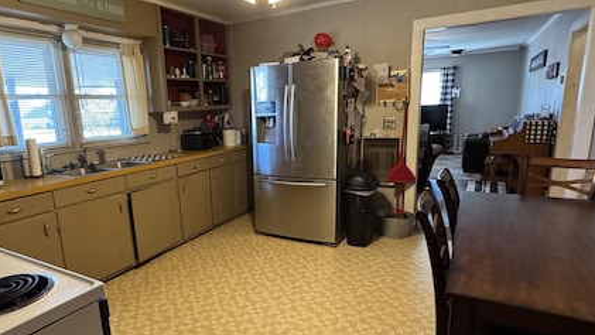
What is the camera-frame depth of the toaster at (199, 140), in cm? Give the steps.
Opposite edges: (180, 140), (214, 140)
Real size parallel to the image plane ~ 37.2 cm
Size in pixels = 214 - 180 = 34 px
Focal length ~ 360 px
Distance from the camera = focal length * real size / size in pixels = 360 * 37.2 / 34 = 393.9 cm
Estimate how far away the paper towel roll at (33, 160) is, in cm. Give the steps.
Opposite edges: (31, 137), (36, 178)
Real size parallel to the image plane ~ 30.1 cm
Size in pixels = sqrt((36 - 31)**2 + (178 - 137)**2) = 41 px
Distance from the camera = focal length * real size / size in pixels = 360 * 30.1 / 41 = 264.3 cm
